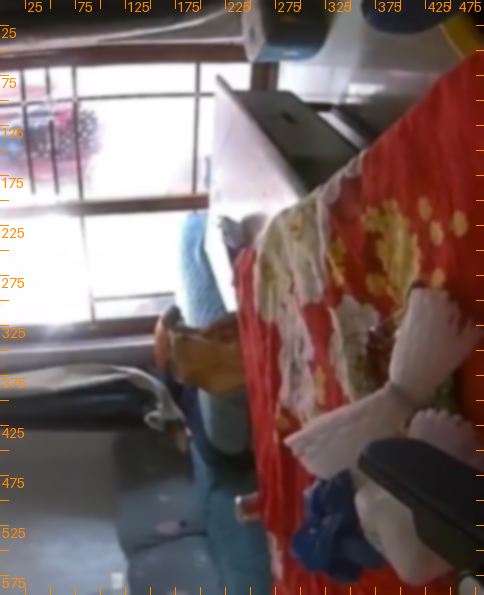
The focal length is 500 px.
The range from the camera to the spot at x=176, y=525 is 272 centimetres.
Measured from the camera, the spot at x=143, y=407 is 281 centimetres away.
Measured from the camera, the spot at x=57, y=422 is 280 centimetres away.
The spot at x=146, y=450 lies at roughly 309 centimetres from the camera.
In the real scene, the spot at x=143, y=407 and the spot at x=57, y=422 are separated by 54 centimetres, point to point.
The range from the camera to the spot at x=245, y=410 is 207 centimetres.
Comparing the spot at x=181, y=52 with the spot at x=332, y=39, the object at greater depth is the spot at x=181, y=52.
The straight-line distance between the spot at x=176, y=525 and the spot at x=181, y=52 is 257 centimetres.
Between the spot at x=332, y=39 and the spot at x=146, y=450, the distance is 261 centimetres.
